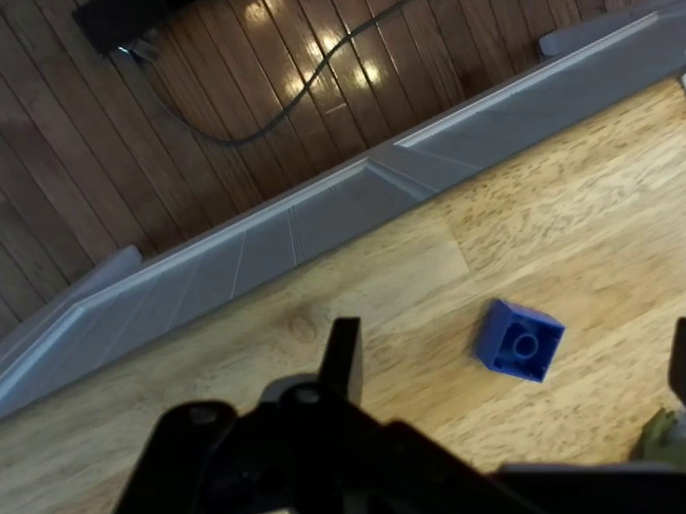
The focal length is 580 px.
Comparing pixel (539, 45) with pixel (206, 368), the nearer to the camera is pixel (206, 368).
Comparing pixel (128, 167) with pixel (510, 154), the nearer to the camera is pixel (510, 154).
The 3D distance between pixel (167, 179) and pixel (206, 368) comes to 0.96 m.
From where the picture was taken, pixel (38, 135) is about 1.14 m away.
